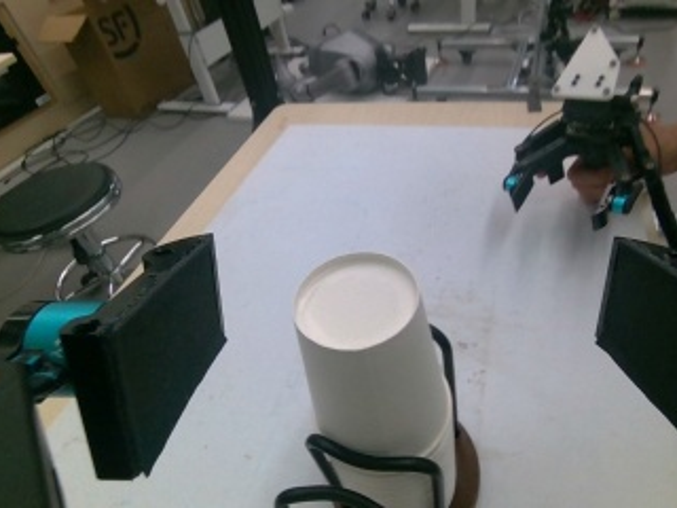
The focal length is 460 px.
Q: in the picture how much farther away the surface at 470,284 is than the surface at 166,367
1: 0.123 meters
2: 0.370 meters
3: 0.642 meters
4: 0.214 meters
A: 2
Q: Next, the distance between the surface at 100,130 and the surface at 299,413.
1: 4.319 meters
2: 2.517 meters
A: 2
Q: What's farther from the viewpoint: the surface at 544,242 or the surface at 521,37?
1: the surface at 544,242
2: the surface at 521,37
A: 2
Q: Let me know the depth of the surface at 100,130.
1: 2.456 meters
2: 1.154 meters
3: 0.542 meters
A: 1
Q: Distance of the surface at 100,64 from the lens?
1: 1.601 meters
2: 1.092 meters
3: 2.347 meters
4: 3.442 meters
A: 3
